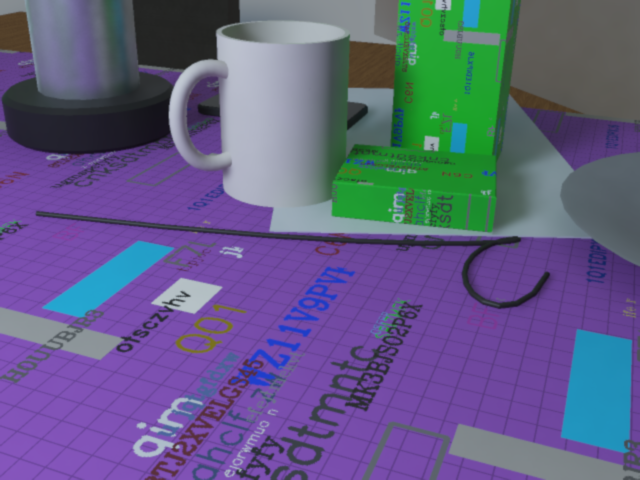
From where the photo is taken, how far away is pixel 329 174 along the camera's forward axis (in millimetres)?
467

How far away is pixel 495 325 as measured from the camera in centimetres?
34.4

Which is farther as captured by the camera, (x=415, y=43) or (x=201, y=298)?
(x=415, y=43)

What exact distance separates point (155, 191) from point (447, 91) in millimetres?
205

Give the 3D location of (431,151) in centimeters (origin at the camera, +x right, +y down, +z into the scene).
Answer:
(7.5, -5.9, 49.5)

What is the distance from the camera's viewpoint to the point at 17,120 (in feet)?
1.80

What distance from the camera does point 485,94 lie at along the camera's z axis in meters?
0.49

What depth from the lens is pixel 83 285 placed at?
1.219 ft

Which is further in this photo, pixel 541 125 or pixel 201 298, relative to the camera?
pixel 541 125

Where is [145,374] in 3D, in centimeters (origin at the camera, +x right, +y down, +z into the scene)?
(-7.2, 5.5, 30.5)

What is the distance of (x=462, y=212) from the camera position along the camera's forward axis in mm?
432

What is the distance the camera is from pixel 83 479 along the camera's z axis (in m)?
0.25

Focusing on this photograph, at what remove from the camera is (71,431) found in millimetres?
273

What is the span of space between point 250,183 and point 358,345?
0.554 feet

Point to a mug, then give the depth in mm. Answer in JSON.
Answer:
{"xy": [273, 111], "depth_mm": 437}

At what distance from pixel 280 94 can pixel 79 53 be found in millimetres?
196

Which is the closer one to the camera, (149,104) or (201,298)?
(201,298)

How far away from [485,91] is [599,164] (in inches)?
3.58
